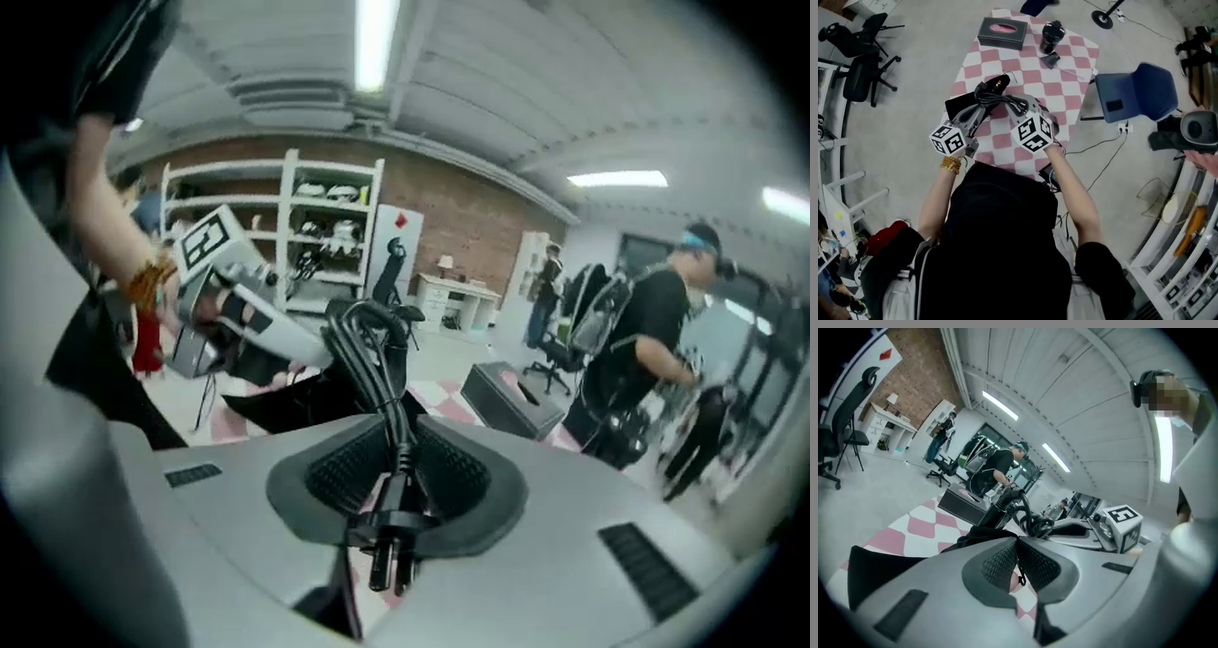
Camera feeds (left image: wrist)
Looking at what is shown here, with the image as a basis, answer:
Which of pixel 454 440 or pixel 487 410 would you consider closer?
pixel 454 440

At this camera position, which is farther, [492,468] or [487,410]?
[487,410]

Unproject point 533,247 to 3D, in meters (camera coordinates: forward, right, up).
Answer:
(2.816, 2.259, 1.288)

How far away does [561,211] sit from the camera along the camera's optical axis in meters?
2.62

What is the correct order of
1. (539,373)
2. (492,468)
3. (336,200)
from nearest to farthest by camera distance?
(492,468)
(336,200)
(539,373)

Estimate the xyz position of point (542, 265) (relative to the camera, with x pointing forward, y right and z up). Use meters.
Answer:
(2.734, 2.344, 0.953)

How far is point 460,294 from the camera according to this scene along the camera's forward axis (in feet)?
10.26

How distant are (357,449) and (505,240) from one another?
3.77 m

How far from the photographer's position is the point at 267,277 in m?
0.18

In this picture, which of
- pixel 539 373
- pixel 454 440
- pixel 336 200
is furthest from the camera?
pixel 539 373

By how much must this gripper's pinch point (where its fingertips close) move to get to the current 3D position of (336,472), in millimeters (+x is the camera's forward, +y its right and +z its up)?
(-42, -20, -9)

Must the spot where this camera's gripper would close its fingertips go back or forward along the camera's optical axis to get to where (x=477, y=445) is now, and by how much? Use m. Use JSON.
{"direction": "back", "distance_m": 0.043}

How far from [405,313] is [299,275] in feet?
4.64

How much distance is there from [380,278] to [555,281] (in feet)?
8.55

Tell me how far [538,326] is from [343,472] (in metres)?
3.44

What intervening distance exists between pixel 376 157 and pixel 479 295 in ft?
8.39

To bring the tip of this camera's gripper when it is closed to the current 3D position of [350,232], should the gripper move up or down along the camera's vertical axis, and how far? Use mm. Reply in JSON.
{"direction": "up", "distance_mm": 1071}

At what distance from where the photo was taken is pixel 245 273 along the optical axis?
0.480 feet

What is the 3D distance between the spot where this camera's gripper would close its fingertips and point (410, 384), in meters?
0.37

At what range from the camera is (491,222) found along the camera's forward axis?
2.85 metres

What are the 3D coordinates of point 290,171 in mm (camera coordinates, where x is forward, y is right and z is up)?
(1609, -1236, 1660)

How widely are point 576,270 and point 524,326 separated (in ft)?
5.49

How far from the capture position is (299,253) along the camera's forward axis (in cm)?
217.5

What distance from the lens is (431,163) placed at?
7.726 feet

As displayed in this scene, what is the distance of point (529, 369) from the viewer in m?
2.25

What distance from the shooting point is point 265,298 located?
0.610 ft

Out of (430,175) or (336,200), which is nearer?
(336,200)
